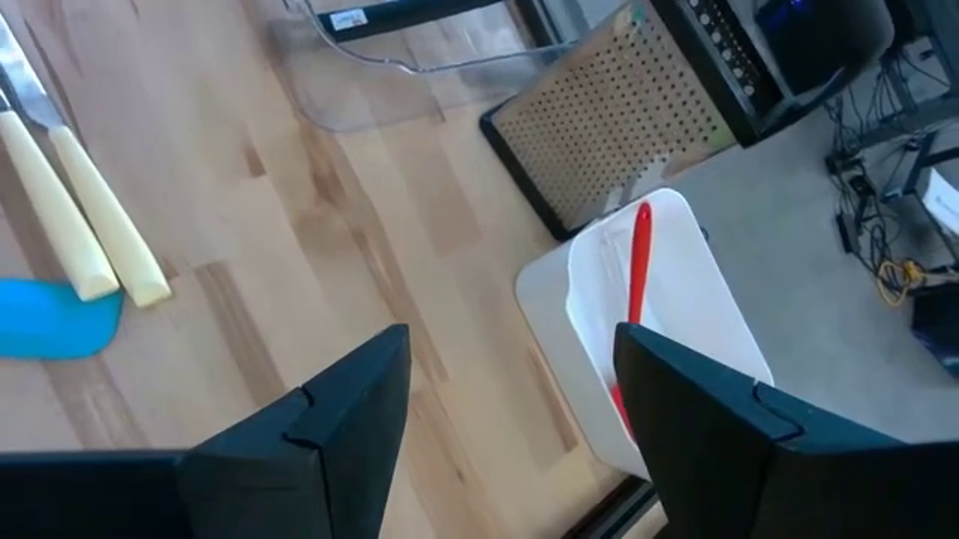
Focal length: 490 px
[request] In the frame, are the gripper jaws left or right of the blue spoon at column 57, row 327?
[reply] Right
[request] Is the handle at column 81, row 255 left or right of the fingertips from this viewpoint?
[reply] Left
